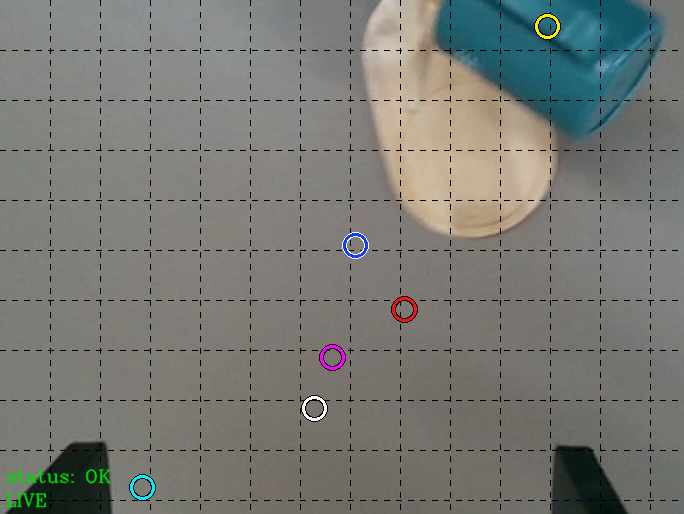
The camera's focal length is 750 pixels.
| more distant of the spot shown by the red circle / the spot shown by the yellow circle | spot shown by the red circle |
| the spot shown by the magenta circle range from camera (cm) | 65.1 |
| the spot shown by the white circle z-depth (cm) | 65.8 |
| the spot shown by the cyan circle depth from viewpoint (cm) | 67.6 |
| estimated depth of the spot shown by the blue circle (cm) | 63.7 |
